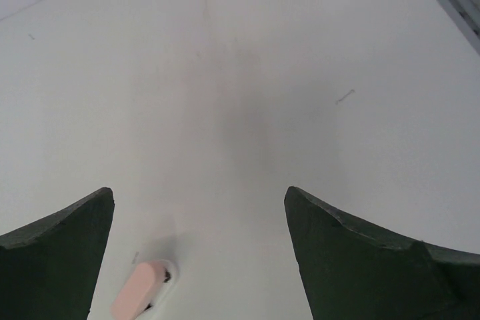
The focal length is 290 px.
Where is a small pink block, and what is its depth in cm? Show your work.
Location: (144, 283)
Edges: (126, 282), (152, 299)
Apparent span = sqrt((152 - 126)^2 + (299 - 282)^2) = 31 px
Physical span ≈ 2.5 cm
Depth = focal length * physical span / apparent span = 290 * 2.5 / 31 = 23.4 cm
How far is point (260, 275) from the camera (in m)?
0.24
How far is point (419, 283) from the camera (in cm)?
5.9
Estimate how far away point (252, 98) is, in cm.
30.4
